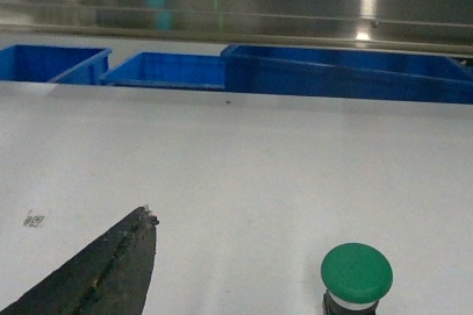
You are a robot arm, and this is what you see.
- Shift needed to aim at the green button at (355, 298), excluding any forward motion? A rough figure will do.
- 2 centimeters right and 12 centimeters down
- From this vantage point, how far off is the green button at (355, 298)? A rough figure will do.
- About 23 centimeters
